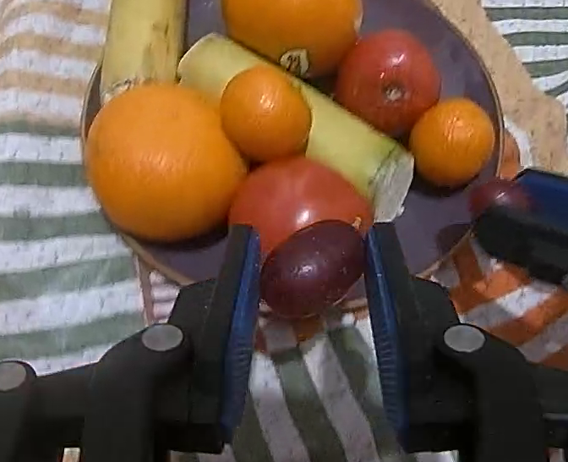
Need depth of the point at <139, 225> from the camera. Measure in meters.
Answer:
0.184
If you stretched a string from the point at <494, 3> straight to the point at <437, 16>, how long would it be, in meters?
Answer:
0.072
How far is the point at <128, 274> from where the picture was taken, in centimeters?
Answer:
19.8
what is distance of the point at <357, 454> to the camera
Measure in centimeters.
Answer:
17.3
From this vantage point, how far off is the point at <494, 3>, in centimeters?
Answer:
28.8
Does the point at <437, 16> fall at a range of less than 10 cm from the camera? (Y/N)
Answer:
N
